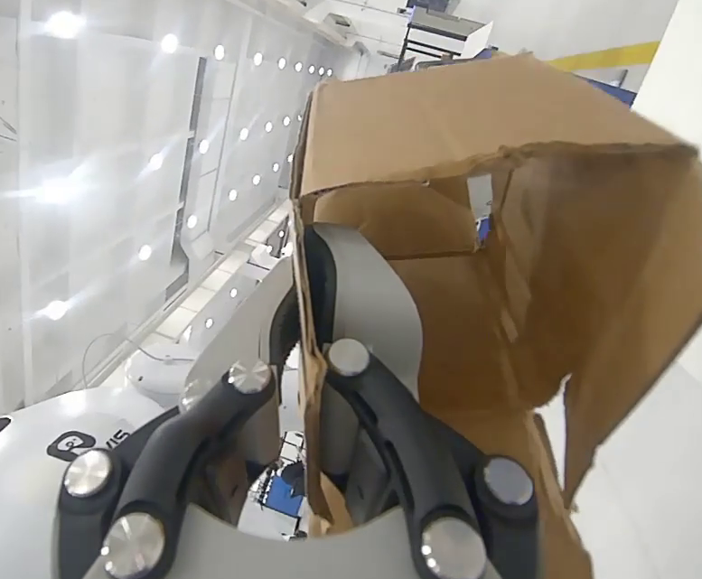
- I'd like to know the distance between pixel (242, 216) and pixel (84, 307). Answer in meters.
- 2.995 m
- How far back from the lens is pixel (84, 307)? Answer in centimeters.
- 440.8 cm
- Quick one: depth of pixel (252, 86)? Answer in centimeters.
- 635.9 cm
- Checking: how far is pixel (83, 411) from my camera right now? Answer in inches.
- 14.5 in
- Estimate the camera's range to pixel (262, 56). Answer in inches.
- 247.7 in
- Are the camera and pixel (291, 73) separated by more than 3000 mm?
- yes
